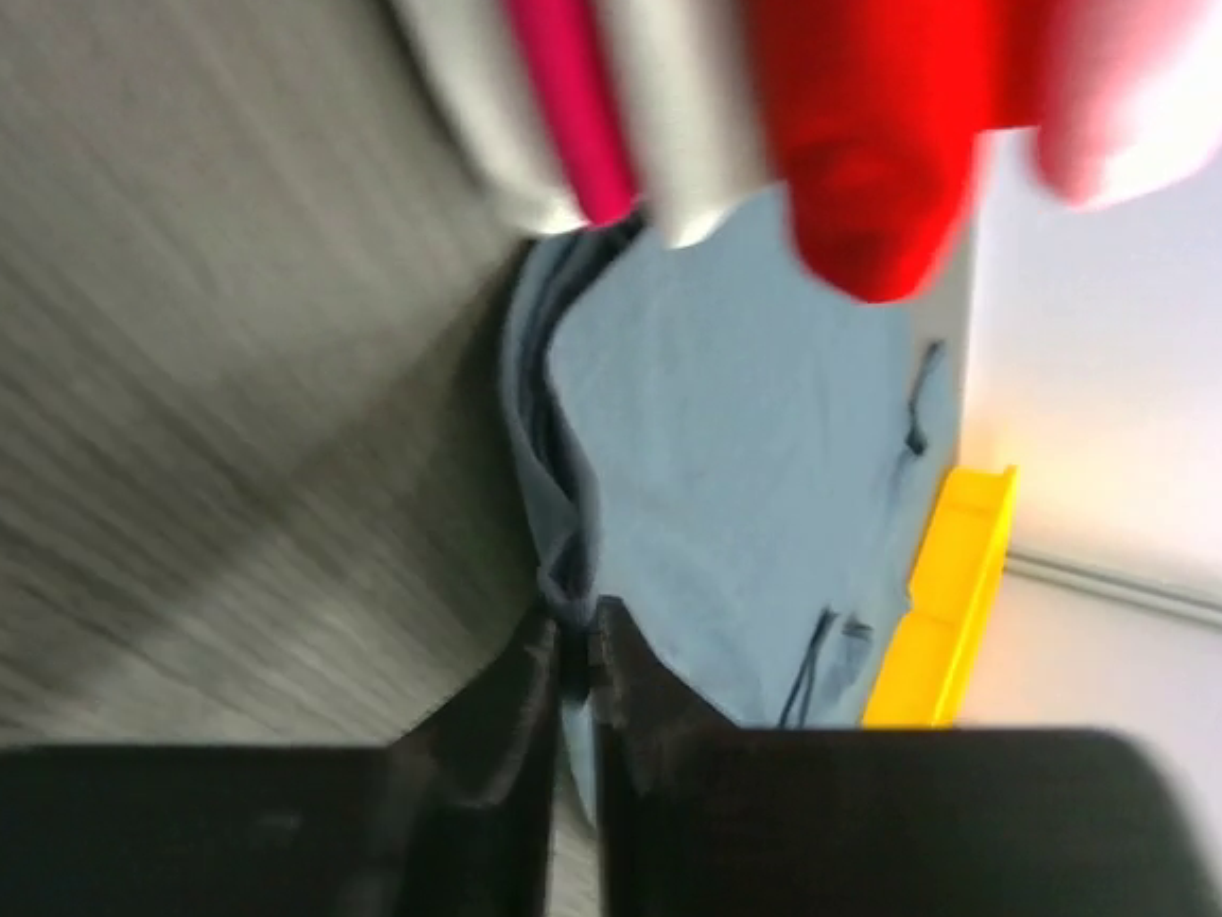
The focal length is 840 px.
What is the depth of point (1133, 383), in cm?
73.8
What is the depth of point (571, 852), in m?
0.094
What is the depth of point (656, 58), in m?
0.116
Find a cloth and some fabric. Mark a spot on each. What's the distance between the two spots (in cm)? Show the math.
Cloth: at (726, 478), depth ≈ 32.2 cm
Fabric: at (550, 20), depth ≈ 11.8 cm
Difference in the image plane ≈ 8.2 cm
Depth difference = 32.2 - 11.8 = 20.4 cm
Total distance = √(difference in the image plane² + depth difference²) = √(8.2² + 20.4²) = 22.0 cm
